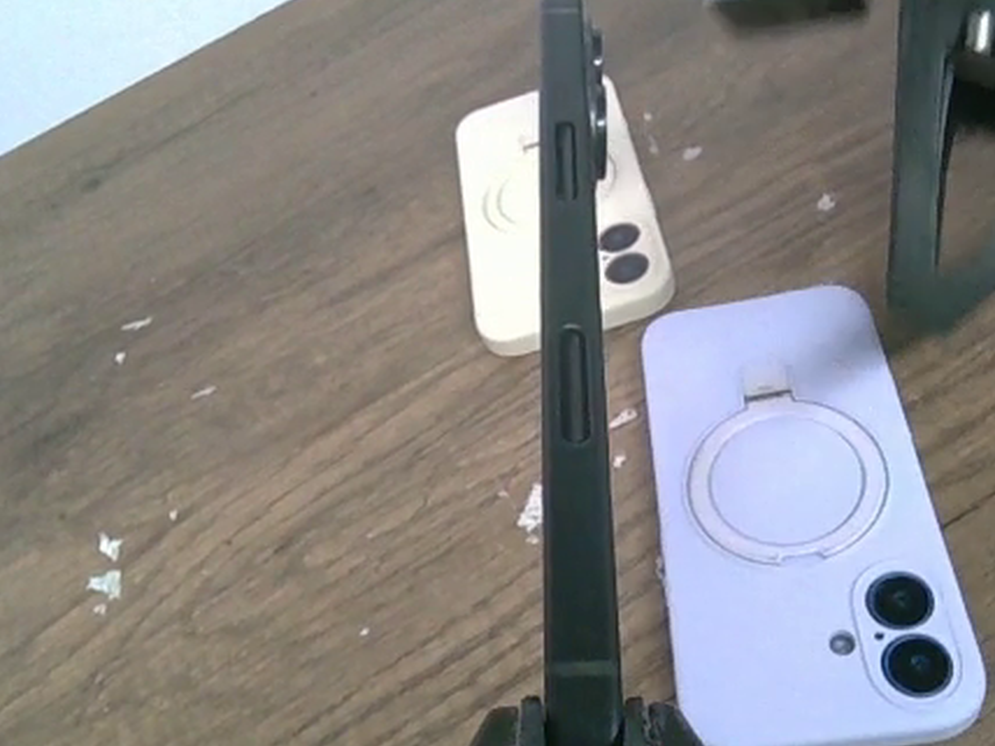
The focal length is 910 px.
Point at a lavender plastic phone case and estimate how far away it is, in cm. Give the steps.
Pixel: (821, 635)
Edge pixels: (663, 551), (931, 505)
Apparent size = √((931 − 663)² + (551 − 505)²) = 272 px
Real size ≈ 7.5 cm
Depth = focal length × real size / apparent size = 910 × 7.5 / 272 = 25.1 cm
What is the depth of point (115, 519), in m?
0.346
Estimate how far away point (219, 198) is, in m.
0.459
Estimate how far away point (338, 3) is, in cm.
55.5
